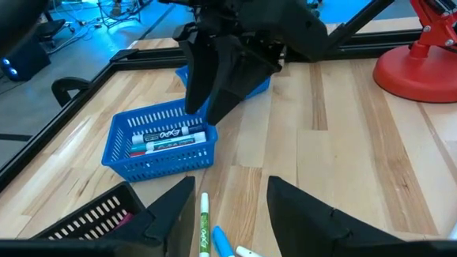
- Are the gripper's fingertips right or left of the green marker near (205, 231) from this viewpoint?
- Right.
- Hey, if I nudge the gripper 200 mm forward, are the fingertips going to end up short of the green marker near (205, 231)?
- No.
